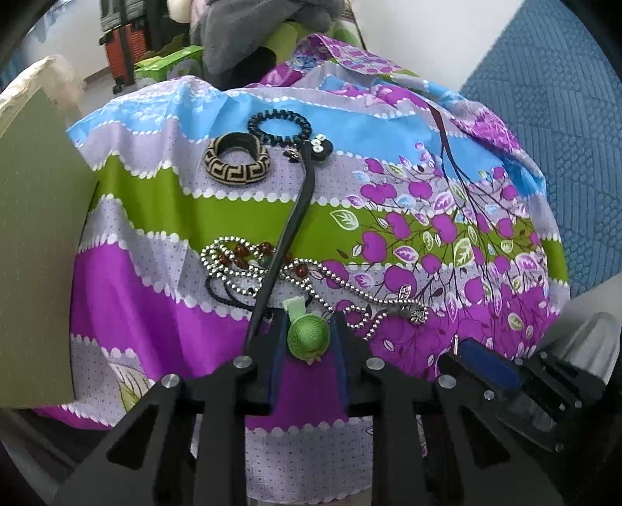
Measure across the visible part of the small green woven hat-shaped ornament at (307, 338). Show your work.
Actual span ≈ 3.6 cm
Edge pixels: (303, 298), (311, 364)
Span in the image = √((311 − 303)² + (364 − 298)²) = 66 px
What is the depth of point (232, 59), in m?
0.371
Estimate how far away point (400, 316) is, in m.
0.142
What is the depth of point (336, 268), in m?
0.147
